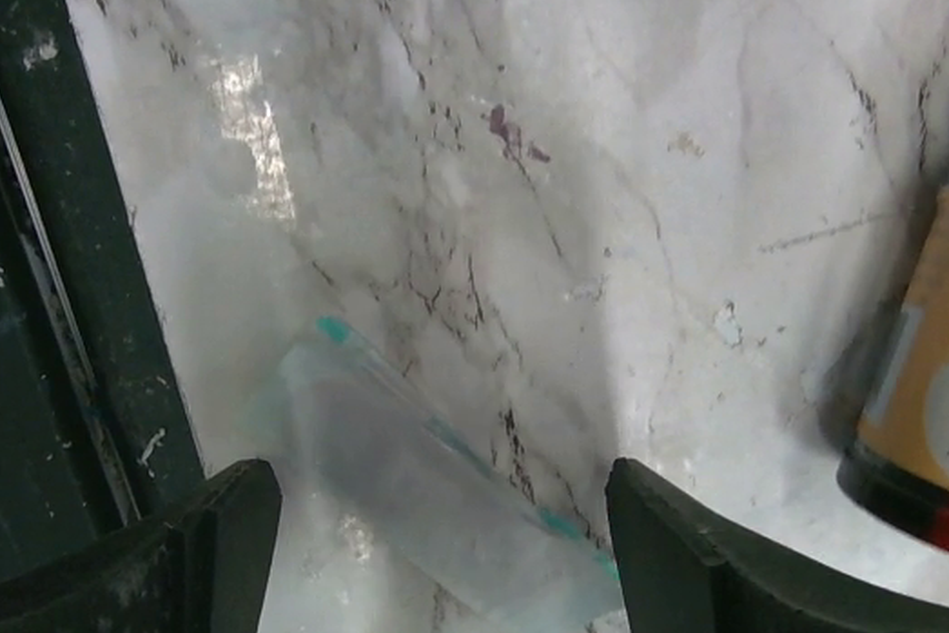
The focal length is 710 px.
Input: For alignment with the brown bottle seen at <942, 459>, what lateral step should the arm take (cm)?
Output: 8.7 centimeters right
